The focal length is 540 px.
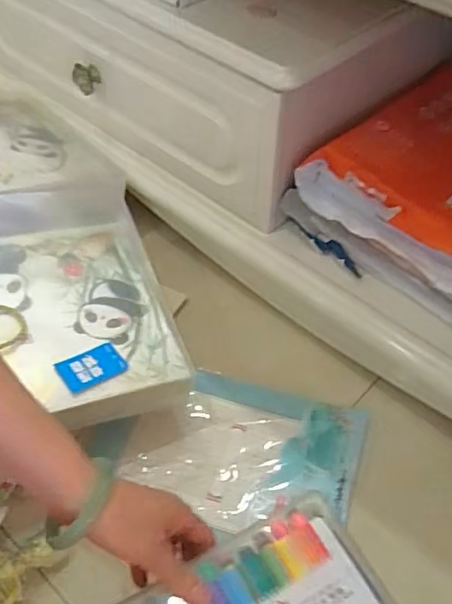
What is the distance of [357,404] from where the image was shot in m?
0.630

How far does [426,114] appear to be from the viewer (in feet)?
2.143

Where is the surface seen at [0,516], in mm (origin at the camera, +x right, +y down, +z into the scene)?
(-217, 208, 506)

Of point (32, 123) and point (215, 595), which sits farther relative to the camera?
point (32, 123)

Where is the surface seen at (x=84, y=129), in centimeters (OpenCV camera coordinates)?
(-19.4, -23.2, 79.6)

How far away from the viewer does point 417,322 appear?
56.3cm

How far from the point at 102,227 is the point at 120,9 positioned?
22.5 cm

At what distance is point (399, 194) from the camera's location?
21.86 inches

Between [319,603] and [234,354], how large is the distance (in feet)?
1.187

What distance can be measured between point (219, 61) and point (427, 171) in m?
0.240

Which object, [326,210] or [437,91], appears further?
[437,91]

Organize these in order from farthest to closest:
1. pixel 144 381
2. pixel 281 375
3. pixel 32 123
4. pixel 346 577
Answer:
pixel 32 123, pixel 281 375, pixel 144 381, pixel 346 577

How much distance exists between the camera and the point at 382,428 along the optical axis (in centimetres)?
60.2

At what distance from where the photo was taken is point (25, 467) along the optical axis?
1.112 ft

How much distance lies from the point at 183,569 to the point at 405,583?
0.806ft

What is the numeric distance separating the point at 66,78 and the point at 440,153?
497mm

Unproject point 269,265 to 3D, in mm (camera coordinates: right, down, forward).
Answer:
(54, -40, 664)

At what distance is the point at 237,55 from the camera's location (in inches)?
21.04

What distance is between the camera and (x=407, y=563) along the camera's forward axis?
493 mm

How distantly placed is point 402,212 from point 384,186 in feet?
0.132

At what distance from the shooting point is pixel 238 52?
0.533 meters

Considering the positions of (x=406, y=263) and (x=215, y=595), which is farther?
(x=406, y=263)

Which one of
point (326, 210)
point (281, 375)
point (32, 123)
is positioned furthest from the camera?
point (32, 123)
